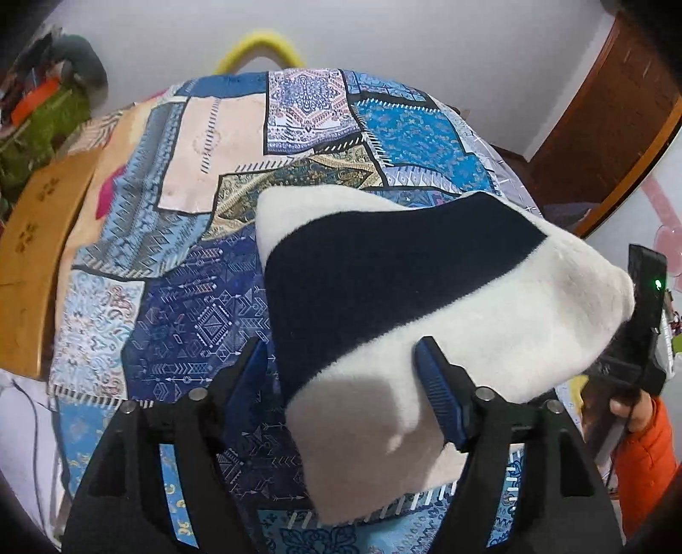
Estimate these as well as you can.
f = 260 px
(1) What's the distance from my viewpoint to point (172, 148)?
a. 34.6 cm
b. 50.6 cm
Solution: a.
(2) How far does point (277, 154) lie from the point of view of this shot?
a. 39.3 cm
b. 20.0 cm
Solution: a.
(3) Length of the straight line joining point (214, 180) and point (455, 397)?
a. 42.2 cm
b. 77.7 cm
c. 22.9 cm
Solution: a.
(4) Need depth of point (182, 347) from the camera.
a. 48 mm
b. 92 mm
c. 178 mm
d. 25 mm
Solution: c.
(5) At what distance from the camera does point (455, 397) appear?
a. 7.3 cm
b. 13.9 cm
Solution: a.
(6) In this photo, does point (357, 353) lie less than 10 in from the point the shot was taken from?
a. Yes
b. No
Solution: a.
